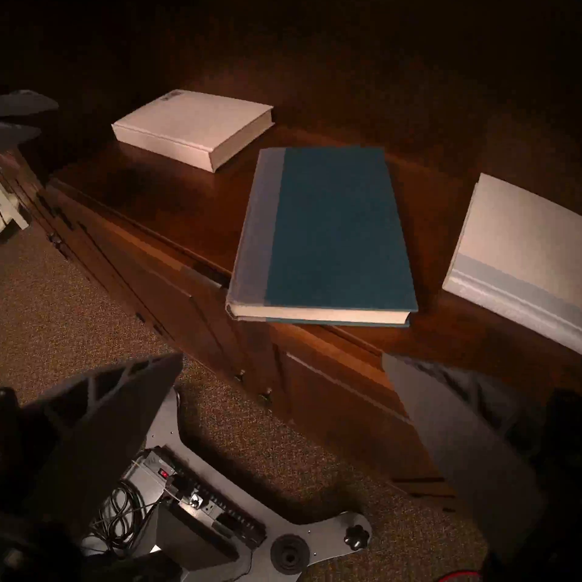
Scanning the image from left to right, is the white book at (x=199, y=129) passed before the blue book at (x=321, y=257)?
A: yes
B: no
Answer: A
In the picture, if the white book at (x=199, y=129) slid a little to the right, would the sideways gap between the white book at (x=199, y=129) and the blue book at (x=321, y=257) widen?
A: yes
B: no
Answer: B
